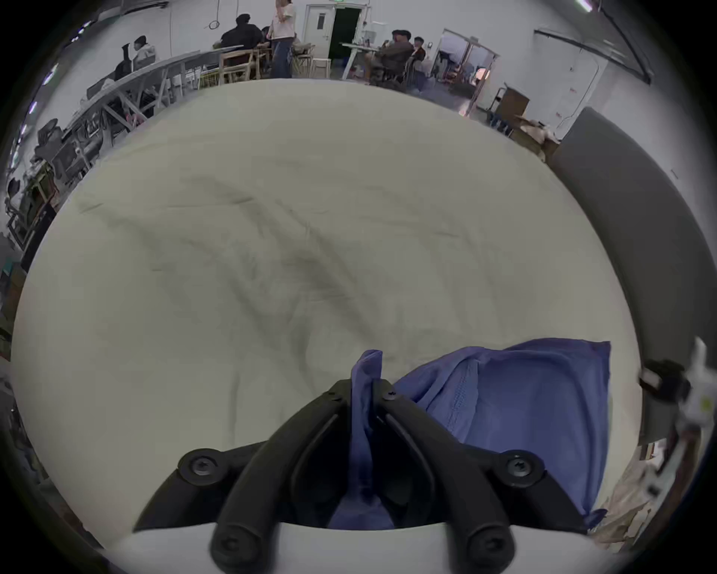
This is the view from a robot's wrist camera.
What's the depth of point (462, 120) in this frame?
(1) 65 centimetres
(2) 44 centimetres
(3) 97 centimetres
(1) 65 centimetres
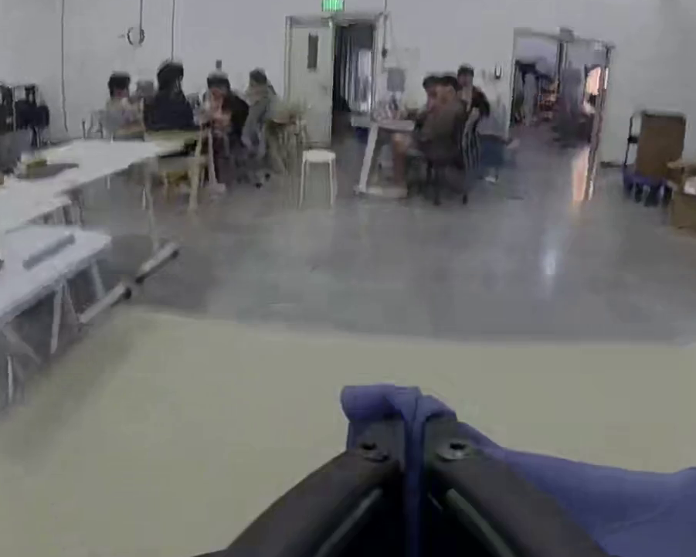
What's the depth of point (195, 60) in this frame?
(1) 1264 centimetres
(2) 150 centimetres
(3) 621 centimetres
(4) 305 centimetres
(3) 621 centimetres
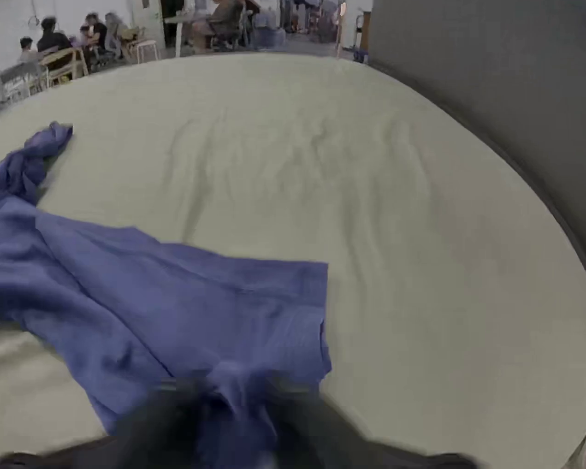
What's the depth of point (103, 139) in this frame?
(1) 70 centimetres
(2) 34 centimetres
(2) 34 centimetres
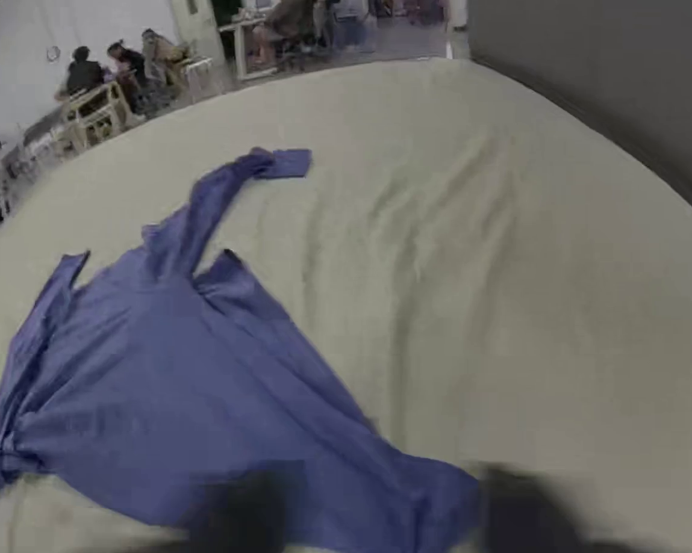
What's the depth of point (191, 198) in this frame?
(1) 33 centimetres
(2) 50 centimetres
(2) 50 centimetres
